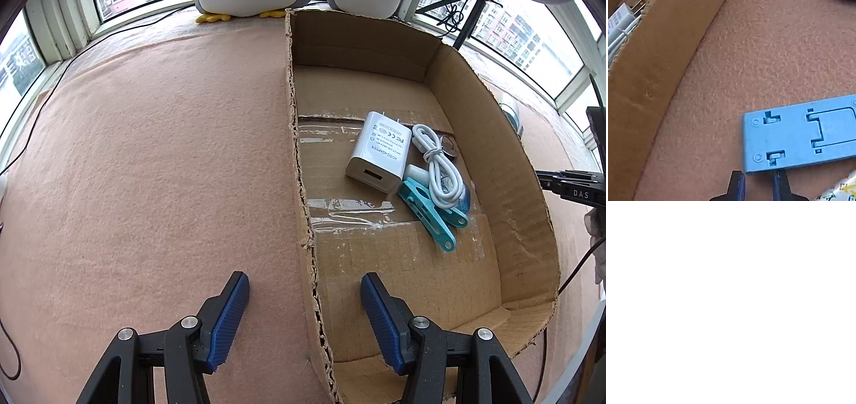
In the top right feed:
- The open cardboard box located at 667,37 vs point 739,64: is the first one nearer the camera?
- yes
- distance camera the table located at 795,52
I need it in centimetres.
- roughly 14.6 cm
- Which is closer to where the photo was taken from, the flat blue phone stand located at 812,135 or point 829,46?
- the flat blue phone stand located at 812,135
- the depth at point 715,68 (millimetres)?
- roughly 164 mm
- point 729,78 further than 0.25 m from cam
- no
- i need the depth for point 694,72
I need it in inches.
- roughly 6.7 in
